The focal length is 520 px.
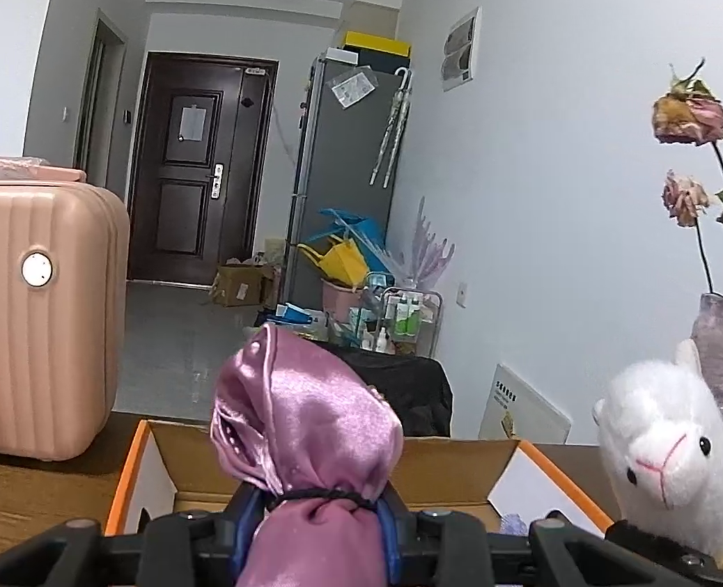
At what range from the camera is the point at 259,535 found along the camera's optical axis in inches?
4.01

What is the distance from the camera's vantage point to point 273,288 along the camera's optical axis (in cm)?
412.5

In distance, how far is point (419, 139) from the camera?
8.642ft

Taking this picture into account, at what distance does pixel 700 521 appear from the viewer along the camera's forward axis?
0.452 feet

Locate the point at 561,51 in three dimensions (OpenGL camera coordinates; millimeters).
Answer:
(602, 738, -1363)

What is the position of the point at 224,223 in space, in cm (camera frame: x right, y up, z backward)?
(-122.3, 65.4, -458.4)

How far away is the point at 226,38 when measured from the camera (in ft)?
13.696

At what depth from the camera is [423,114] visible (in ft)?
8.641

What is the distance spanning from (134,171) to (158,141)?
343mm

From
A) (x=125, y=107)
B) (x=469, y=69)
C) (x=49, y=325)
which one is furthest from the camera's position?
(x=125, y=107)

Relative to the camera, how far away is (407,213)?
2.713 meters

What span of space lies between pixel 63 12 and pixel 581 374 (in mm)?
2948

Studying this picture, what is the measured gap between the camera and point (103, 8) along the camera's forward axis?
2.812 m

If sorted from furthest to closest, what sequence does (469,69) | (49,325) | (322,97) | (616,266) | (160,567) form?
(322,97), (469,69), (616,266), (49,325), (160,567)

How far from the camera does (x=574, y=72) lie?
1297 mm

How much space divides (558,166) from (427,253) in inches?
39.78

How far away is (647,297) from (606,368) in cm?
19.6

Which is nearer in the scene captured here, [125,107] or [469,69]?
[469,69]

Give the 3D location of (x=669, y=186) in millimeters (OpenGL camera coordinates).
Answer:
(371, 140, -543)

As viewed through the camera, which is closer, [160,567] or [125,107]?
[160,567]

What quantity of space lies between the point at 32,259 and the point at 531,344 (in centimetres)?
131.6

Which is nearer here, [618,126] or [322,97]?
[618,126]

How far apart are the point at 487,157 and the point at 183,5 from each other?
11.598 ft
